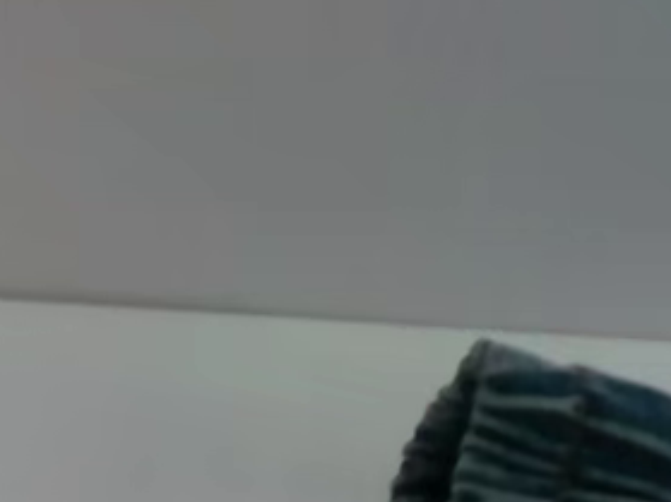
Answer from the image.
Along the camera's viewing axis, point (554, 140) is 36.1 cm out.
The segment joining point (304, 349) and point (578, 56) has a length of 9.8 cm.
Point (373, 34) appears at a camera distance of 33.5 cm.
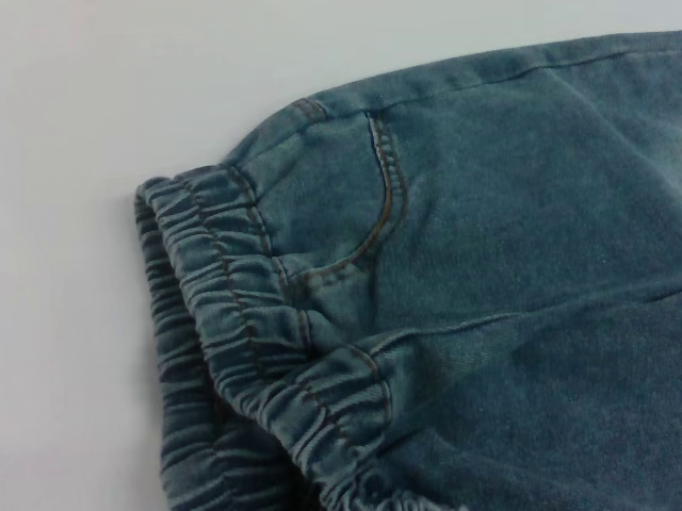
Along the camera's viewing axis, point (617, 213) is 32.5 cm out.
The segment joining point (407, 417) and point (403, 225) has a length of 9.1 cm.
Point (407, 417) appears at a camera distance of 25.7 cm.
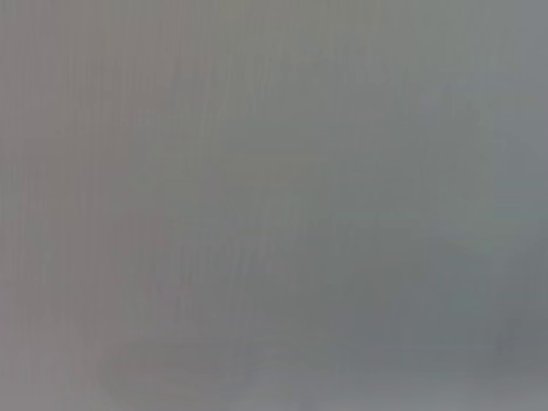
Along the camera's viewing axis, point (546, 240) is 34.9 cm out.
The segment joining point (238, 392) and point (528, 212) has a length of 22.5 cm.
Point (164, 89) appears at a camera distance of 26.9 cm.
